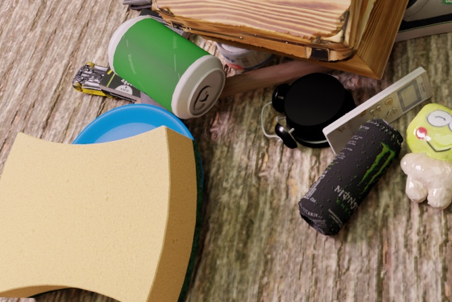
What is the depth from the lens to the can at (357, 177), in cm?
68.1
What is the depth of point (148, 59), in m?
0.924
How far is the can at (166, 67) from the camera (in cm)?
78.6
